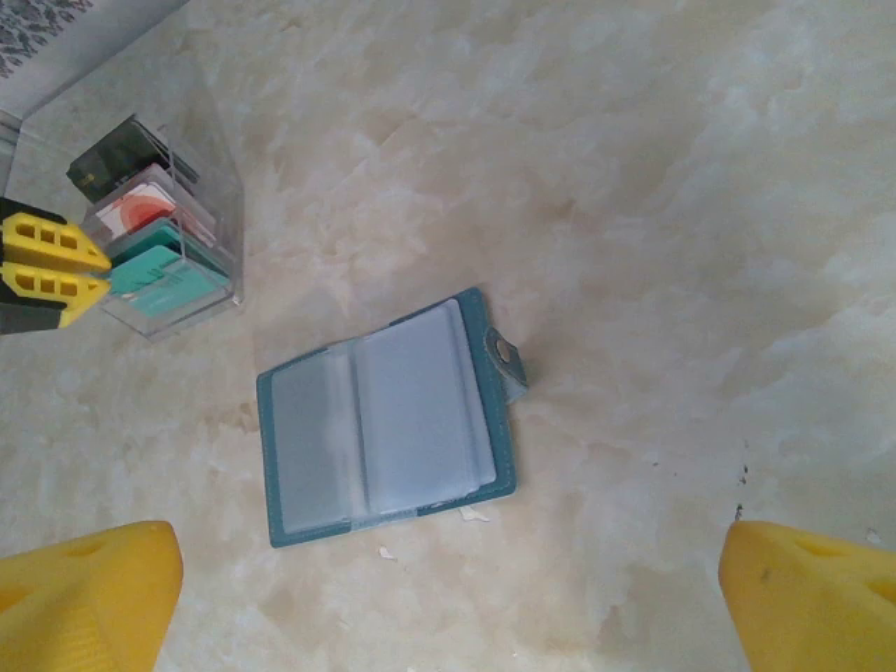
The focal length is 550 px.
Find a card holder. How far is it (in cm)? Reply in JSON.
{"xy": [378, 420], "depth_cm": 28.7}
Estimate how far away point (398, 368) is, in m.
0.29
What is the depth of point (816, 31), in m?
0.23
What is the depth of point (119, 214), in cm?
37.5
